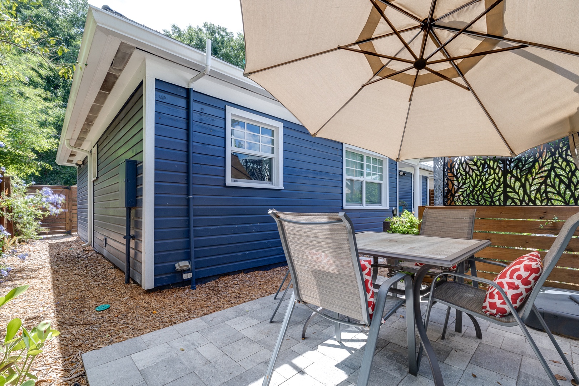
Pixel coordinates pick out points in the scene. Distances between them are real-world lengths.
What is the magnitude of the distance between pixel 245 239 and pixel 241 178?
0.94 meters

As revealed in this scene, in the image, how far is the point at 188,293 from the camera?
2.99 metres

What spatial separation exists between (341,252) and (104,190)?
574cm

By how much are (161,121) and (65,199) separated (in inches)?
360

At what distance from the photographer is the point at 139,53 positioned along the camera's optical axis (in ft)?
9.38

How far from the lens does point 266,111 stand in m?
4.20

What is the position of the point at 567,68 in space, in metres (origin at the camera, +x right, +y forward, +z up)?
(1.70, 1.57, 0.76)

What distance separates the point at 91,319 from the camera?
2.34m

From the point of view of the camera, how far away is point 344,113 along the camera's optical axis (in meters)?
2.33

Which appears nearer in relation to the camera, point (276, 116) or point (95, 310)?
point (95, 310)

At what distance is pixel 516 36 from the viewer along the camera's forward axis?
150 cm

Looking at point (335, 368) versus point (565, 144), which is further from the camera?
point (565, 144)

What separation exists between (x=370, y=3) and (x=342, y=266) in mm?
1533

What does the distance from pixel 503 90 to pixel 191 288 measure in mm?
3596

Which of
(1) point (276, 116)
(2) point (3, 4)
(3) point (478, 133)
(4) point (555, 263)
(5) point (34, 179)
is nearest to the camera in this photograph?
(4) point (555, 263)

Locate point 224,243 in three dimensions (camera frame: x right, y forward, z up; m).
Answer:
(-0.91, 3.60, -0.71)

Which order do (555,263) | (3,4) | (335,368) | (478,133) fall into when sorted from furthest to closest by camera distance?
(3,4)
(478,133)
(335,368)
(555,263)

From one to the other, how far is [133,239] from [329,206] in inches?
138

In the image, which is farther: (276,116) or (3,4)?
(276,116)

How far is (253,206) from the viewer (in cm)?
399

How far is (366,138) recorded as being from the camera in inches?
101

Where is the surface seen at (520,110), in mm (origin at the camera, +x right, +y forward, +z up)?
(1722, 1906, 617)

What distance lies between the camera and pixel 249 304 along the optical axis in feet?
8.88
